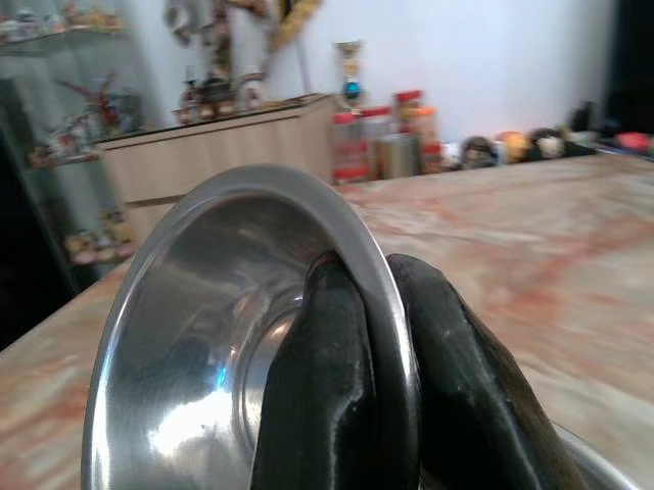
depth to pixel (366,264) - 75 millimetres
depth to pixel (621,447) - 226 millimetres
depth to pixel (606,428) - 239 millimetres
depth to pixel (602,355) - 293 millimetres
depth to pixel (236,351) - 149 millimetres
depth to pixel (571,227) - 497 millimetres
